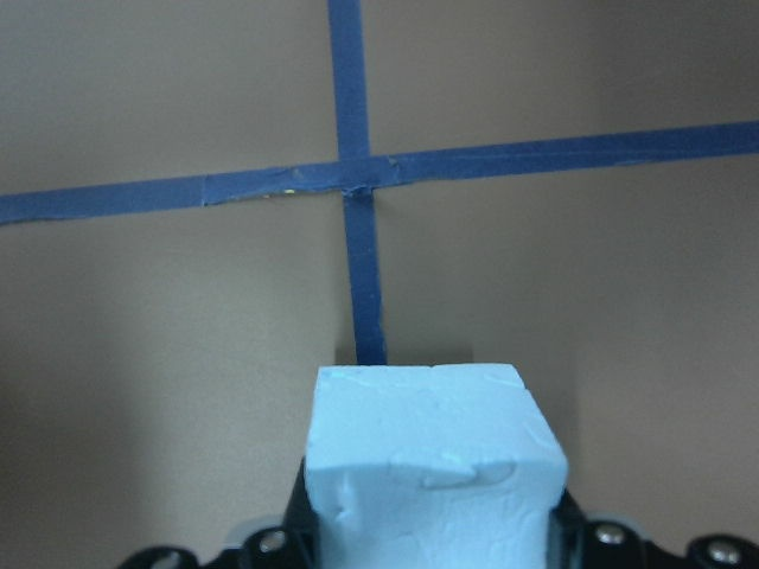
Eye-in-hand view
**What distance is the block from the robot's fingertips?**
Around 4.2 centimetres

